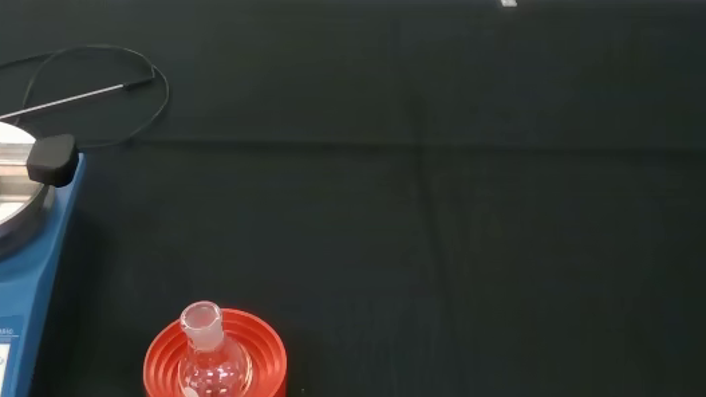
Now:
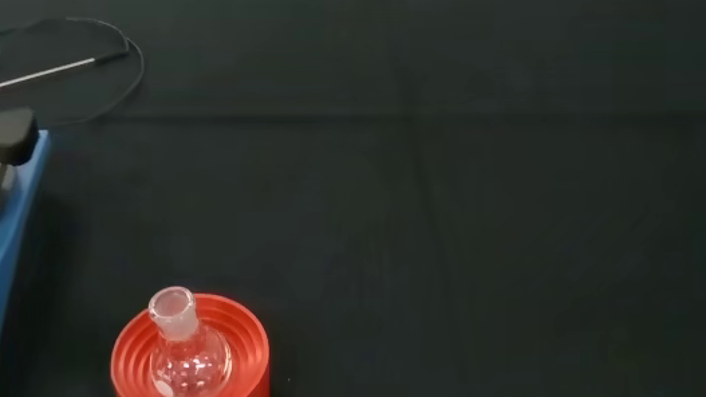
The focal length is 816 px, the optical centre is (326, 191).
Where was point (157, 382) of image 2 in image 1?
[184, 389]
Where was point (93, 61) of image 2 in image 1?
[121, 86]
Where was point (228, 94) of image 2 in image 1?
[248, 121]
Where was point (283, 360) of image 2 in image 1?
[298, 371]
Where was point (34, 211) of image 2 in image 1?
[69, 228]
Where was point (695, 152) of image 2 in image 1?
[686, 185]
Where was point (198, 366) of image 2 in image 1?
[222, 375]
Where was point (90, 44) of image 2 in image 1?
[119, 71]
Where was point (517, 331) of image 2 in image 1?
[515, 350]
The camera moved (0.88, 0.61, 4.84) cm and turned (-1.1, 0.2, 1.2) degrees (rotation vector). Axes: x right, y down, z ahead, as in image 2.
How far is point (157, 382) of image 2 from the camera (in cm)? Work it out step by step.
Same point in image 1: (184, 389)
Lens distortion: small
Corrected for the turn = (184, 389) rotated by (1.1, -0.2, -1.2) degrees = (186, 376)
Parallax in x = 186 - 157 = 29 px
Pixels from centre = 186 - 326 = -140 px
Depth = (focal length × move right - pixels from centre × move ahead) / parallax = (816 × 0.88 - (-140) × 4.84) / 29 = (718.08 - (-677.6)) / 29 = 1395.68 / 29 = 48.1 cm
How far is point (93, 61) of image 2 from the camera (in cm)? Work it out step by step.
Same point in image 1: (121, 86)
Lens distortion: small
Corrected for the turn = (121, 86) rotated by (1.1, -0.2, -1.2) degrees = (115, 74)
Parallax in x = 115 - 93 = 22 px
Pixels from centre = 115 - 326 = -211 px
Depth = (focal length × move right - pixels from centre × move ahead) / parallax = (816 × 0.88 - (-211) × 4.84) / 22 = (718.08 - (-1021.24)) / 22 = 1739.32 / 22 = 79.1 cm
